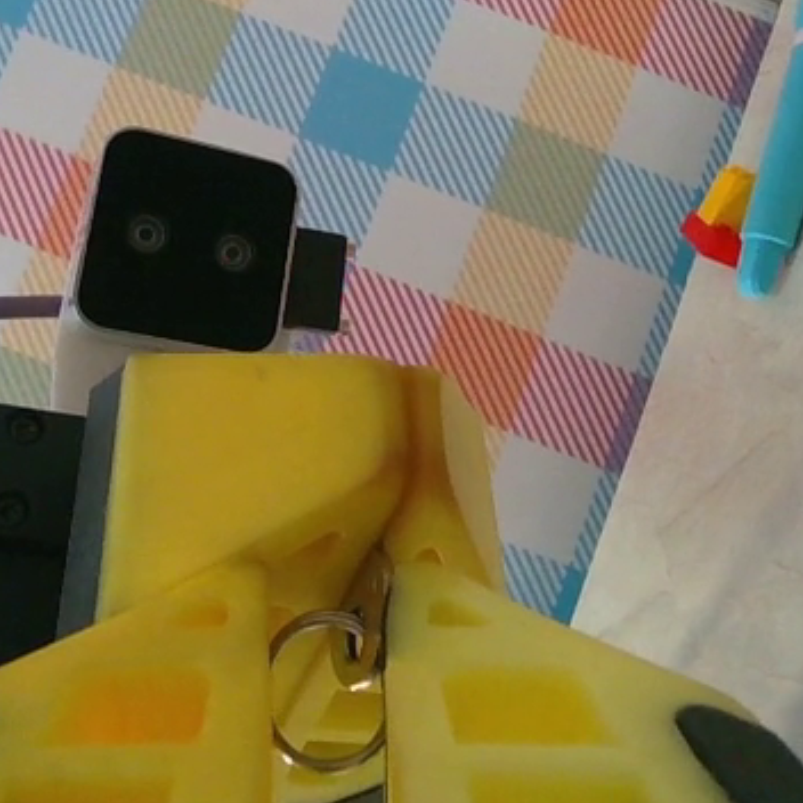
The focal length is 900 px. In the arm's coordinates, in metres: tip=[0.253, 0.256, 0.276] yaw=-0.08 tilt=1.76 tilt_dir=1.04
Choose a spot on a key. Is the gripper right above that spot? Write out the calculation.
Key: pixel (325, 653)
Spot straight below the gripper: (325, 614)
Offset right in the picture ≈ -0.004 m
Offset up in the picture ≈ 0.002 m
Picture right, in the arm's axes = (cos(yaw), sin(yaw)) = (cos(-0.08), sin(-0.08)) = (0.997, -0.080)
Picture up, in the arm's axes = (-sin(yaw), cos(yaw)) = (0.080, 0.997)
Move = offset right · picture right + offset up · picture up = -0.004 · (0.997, -0.080) + 0.002 · (0.080, 0.997) = (-0.004, 0.002) m
Target = tip + move = (0.253, 0.256) + (-0.004, 0.002) = (0.249, 0.258) m
Length of the move = √((-0.004)² + 0.002²) = 0.004 m
Lined up (within 0.02 m)? 0.004 < 0.02, so yes
